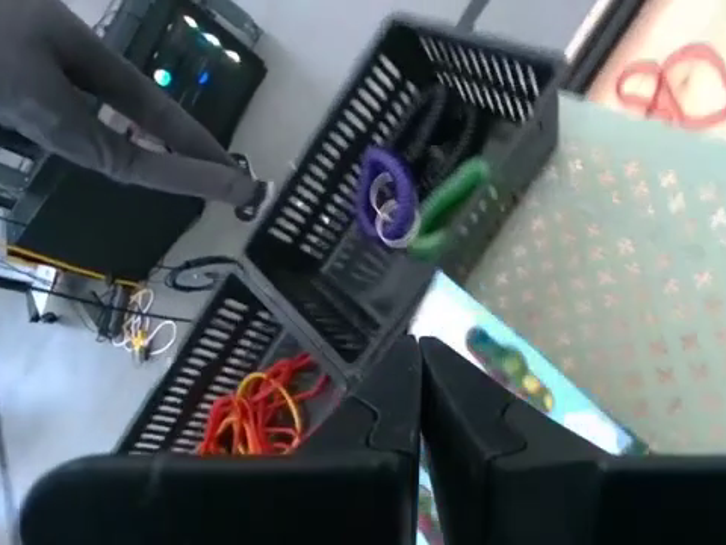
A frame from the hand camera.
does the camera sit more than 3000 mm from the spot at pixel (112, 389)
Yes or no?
No.
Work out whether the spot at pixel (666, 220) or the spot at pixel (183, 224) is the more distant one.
spot at pixel (183, 224)
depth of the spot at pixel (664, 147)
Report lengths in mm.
207
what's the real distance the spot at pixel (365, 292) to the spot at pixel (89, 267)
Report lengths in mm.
2160
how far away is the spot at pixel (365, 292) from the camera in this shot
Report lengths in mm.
279
